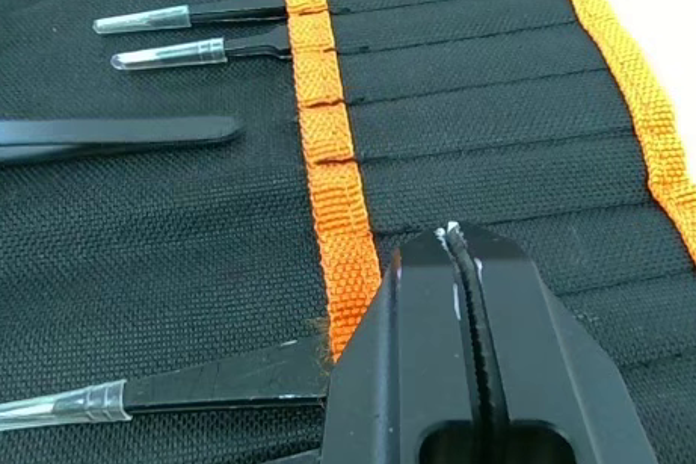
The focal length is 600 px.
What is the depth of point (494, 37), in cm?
13.9
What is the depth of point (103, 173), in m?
0.117
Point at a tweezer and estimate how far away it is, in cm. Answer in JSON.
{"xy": [251, 6], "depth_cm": 14.2}
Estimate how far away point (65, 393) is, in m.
0.095
